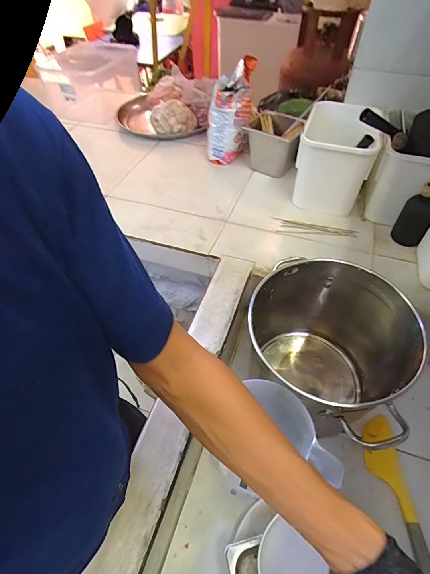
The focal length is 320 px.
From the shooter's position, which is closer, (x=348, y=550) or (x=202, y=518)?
(x=348, y=550)

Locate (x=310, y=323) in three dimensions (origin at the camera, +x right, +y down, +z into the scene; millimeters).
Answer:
(290, 109, 955)

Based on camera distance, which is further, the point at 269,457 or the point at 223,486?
the point at 223,486

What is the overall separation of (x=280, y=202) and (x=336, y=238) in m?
0.216

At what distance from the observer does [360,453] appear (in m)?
0.705

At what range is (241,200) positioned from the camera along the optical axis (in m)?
1.001

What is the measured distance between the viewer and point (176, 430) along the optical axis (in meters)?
0.567

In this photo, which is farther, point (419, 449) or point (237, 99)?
point (237, 99)

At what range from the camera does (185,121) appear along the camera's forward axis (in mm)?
1265

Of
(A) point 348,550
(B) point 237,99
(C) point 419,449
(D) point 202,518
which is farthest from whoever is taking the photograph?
(B) point 237,99

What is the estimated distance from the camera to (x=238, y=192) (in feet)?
3.429

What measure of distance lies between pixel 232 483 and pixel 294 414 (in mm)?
285

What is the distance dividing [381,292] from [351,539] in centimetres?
49.5

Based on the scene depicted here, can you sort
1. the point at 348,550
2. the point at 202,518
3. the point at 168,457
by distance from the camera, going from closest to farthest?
the point at 348,550 < the point at 168,457 < the point at 202,518

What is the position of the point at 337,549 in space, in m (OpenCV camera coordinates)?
(0.112, 0.241, 0.290)

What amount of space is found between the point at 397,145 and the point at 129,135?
3.573ft

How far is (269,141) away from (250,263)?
46.0cm

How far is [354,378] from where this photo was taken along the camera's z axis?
0.828 metres

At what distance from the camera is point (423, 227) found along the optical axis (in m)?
0.814

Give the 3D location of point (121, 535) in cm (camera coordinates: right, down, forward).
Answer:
(-13.8, 36.5, 46.5)

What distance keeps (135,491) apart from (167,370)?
29.3 centimetres

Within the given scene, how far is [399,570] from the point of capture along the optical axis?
0.275 metres

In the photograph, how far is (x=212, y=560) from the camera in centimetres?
60.3
